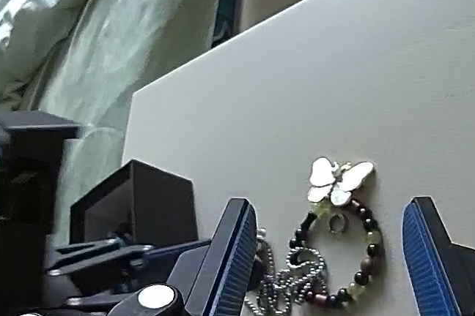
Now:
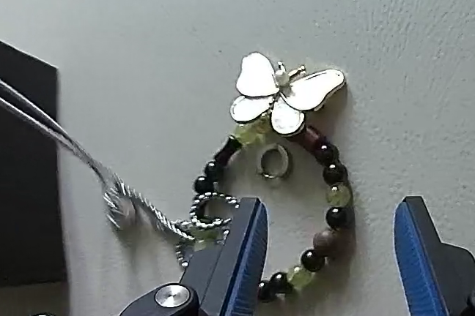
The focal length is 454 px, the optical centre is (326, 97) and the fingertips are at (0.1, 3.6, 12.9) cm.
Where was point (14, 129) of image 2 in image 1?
[166, 225]
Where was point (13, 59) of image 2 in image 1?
[161, 178]
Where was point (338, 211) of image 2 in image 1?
[374, 246]
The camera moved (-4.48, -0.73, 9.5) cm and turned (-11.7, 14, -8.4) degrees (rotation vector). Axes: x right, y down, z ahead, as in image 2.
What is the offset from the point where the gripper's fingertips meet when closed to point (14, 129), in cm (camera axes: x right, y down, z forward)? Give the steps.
Match in image 1: (166, 225)
Lens distortion: too large to triangulate
Depth ≈ 17.7 cm
Right of the camera ≈ -14.8 cm
Down from the camera ≈ 1.5 cm
From the fingertips = (right, down, depth) − fingertips = (-14.8, 1.5, 17.7) − (0.1, 3.6, 12.9) = (-14.9, -2.1, 4.8) cm
Would closing now pinch that exact spot? no
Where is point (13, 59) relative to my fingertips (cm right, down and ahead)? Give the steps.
Match in image 1: (161, 178)
Lens distortion: too large to triangulate
Depth ≈ 18.6 cm
Right of the camera ≈ -15.6 cm
Down from the camera ≈ -1.9 cm
From the fingertips = (right, down, depth) − fingertips = (-15.6, -1.9, 18.6) − (0.1, 3.6, 12.9) = (-15.7, -5.5, 5.7) cm
Would closing now pinch that exact spot? no
